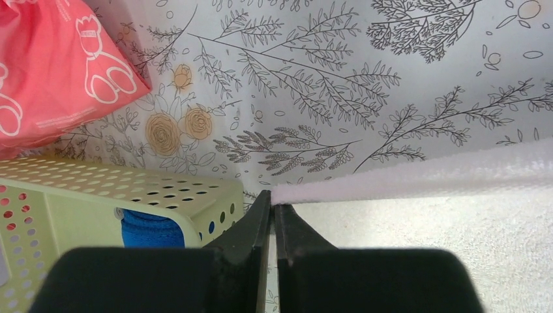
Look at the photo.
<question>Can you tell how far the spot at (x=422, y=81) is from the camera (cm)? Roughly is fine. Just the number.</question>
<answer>17</answer>
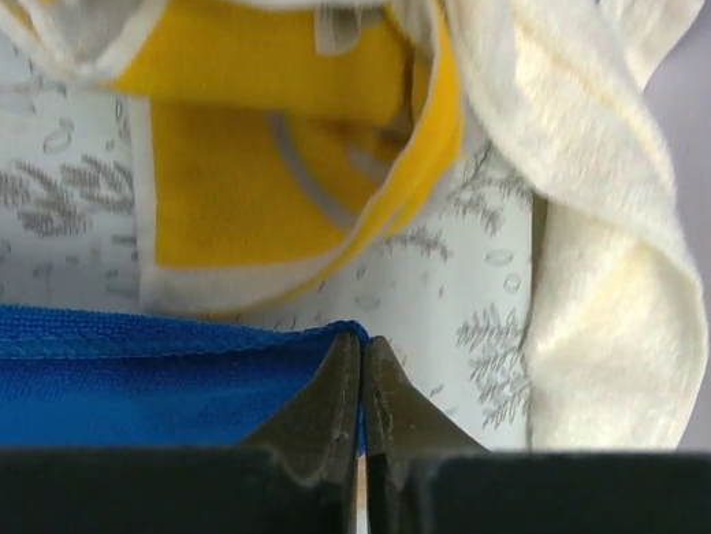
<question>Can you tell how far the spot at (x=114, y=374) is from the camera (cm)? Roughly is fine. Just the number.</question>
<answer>15</answer>
